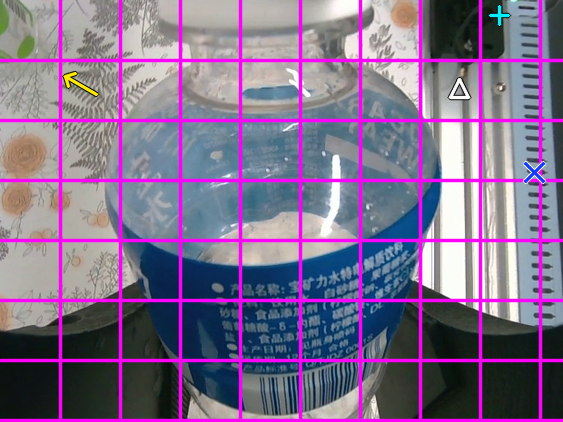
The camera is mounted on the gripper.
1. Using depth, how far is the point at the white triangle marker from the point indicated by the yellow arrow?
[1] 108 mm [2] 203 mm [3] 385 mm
[3] 385 mm
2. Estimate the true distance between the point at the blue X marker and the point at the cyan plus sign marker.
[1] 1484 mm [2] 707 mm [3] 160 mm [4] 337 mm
[3] 160 mm
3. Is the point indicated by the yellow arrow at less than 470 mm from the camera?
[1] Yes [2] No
[1] Yes
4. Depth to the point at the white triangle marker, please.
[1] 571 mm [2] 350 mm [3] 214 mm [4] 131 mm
[2] 350 mm
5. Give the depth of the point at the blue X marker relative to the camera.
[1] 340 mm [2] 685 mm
[1] 340 mm
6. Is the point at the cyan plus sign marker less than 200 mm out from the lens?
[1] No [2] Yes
[1] No
